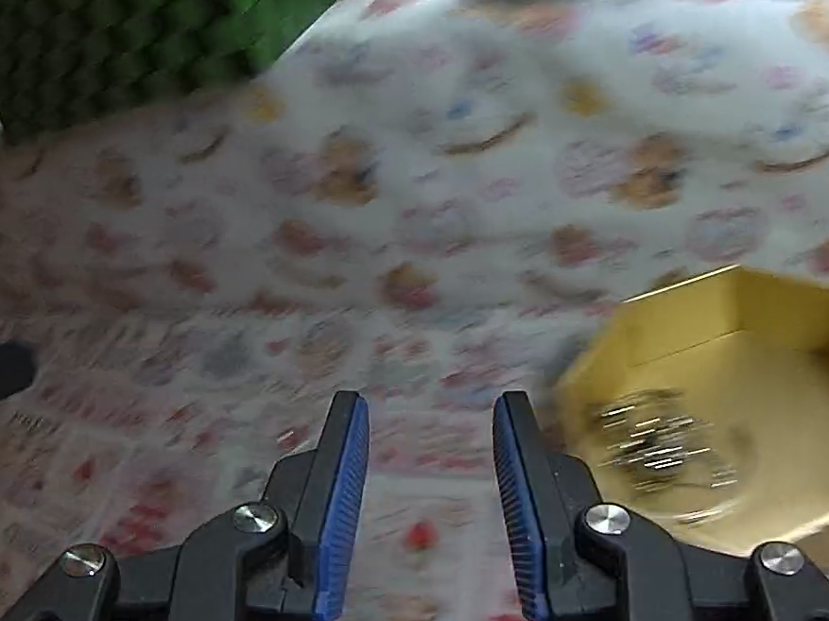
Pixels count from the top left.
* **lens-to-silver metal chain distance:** 203 millimetres
